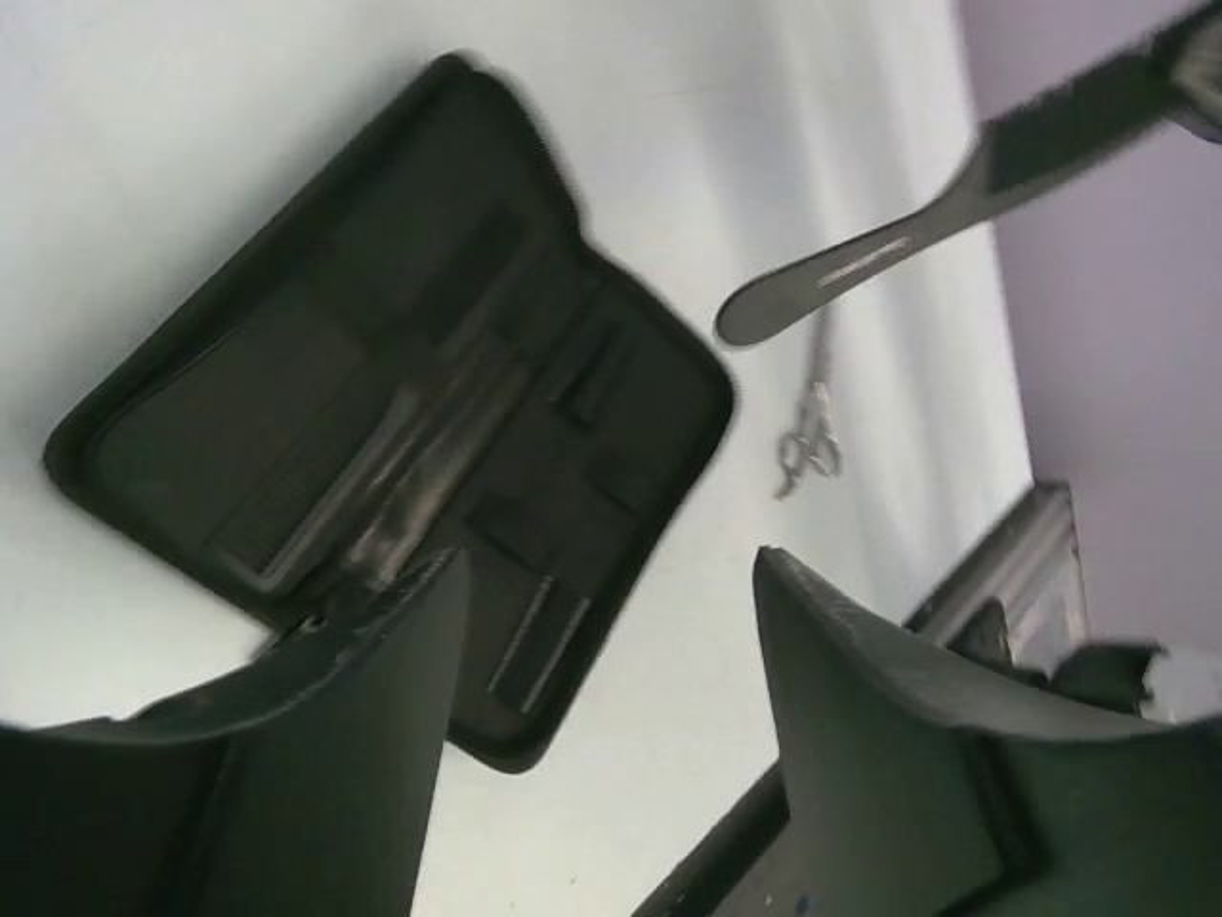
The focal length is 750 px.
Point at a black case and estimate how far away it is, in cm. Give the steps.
Pixel: (413, 371)
Edges: (275, 628), (564, 181)
Apparent span = sqrt((564 - 275)^2 + (628 - 181)^2) = 532 px
True span: about 22.4 cm
Distance = focal length * true span / apparent span = 750 * 22.4 / 532 = 31.6 cm
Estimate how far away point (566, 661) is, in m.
0.32
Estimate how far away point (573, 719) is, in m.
0.36
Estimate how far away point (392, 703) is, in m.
0.10
